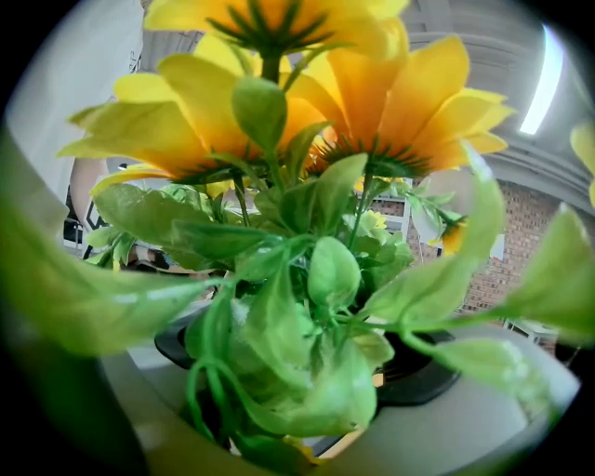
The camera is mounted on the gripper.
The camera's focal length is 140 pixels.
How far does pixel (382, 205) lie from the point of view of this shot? About 174.0 centimetres.
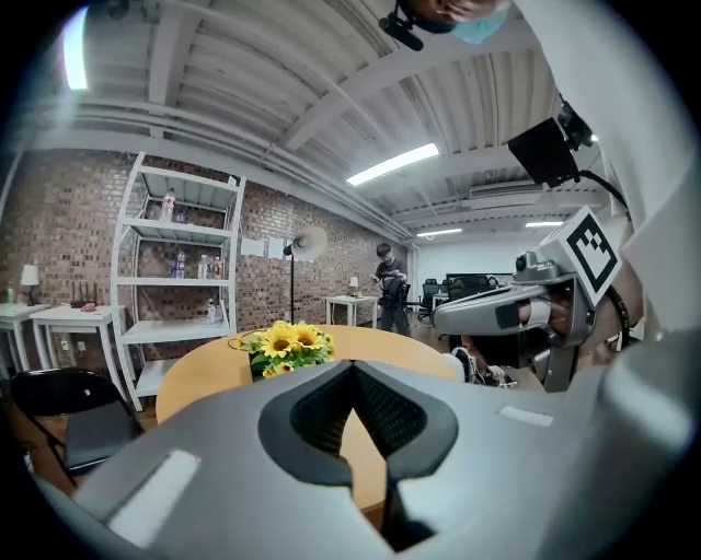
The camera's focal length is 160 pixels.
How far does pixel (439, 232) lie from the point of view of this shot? About 401.0 centimetres.
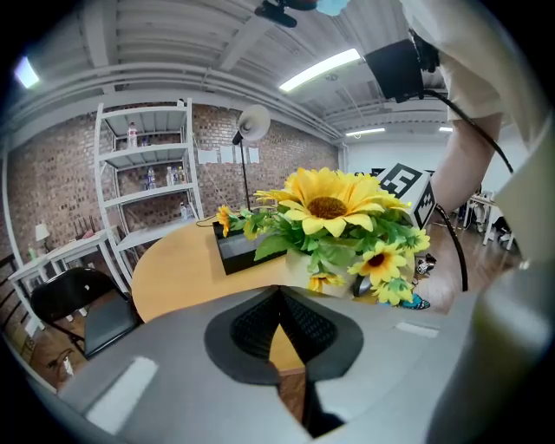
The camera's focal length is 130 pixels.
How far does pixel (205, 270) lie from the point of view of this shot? About 27.1 centimetres.
